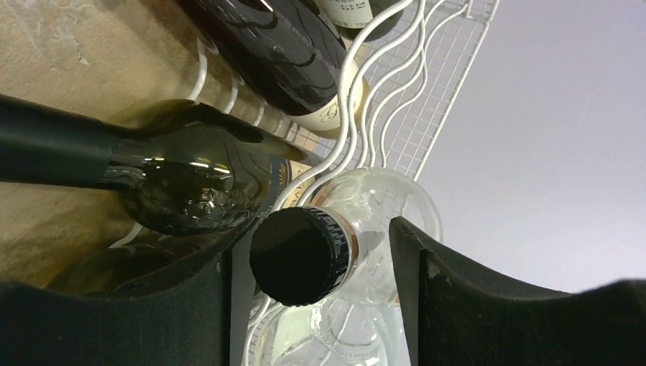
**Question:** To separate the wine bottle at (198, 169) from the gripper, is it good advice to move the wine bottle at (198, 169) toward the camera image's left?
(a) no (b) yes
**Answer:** b

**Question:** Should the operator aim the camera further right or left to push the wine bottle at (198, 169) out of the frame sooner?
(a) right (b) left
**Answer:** a

